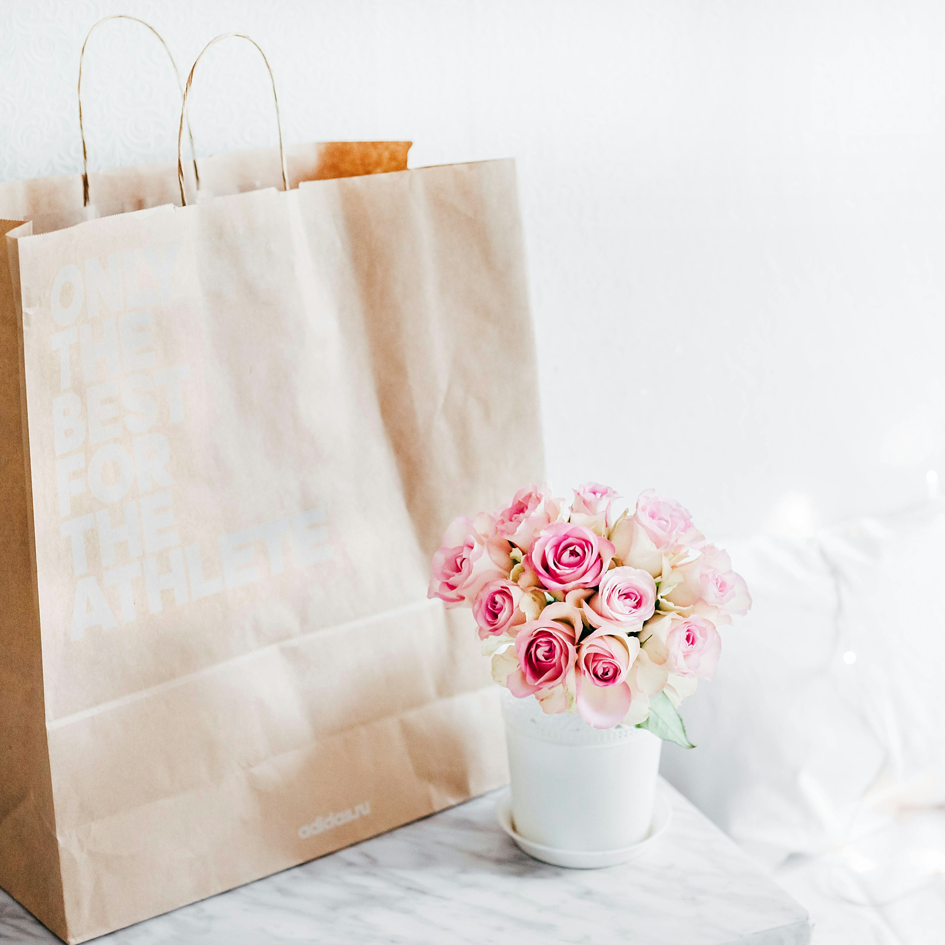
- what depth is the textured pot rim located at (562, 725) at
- Approximately 105.7 centimeters.
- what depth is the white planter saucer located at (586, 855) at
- Approximately 108.2 centimeters.
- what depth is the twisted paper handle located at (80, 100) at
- Approximately 110.9 centimeters.
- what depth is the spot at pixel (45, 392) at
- Approximately 96.3 centimeters.
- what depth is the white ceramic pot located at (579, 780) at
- Approximately 106.7 centimeters.
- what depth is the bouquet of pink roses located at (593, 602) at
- Approximately 100.5 centimeters.
